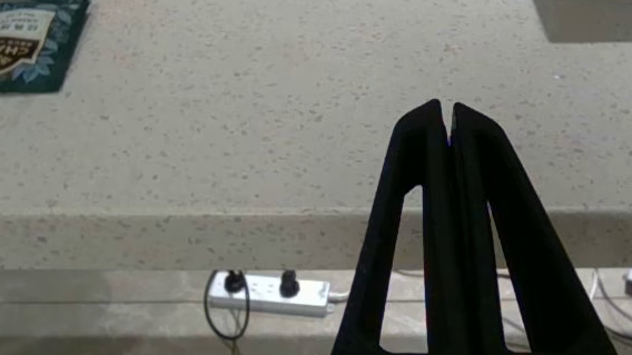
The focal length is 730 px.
| camera-to-spot at (x=316, y=18) distance | 44.4 cm |
| the spot at (x=297, y=25) vs the spot at (x=279, y=324) nearer | the spot at (x=297, y=25) |
| direct distance the spot at (x=299, y=220)–the spot at (x=244, y=323) | 108.1 cm |
| sensor-to-spot at (x=299, y=220) distance | 32.3 cm |
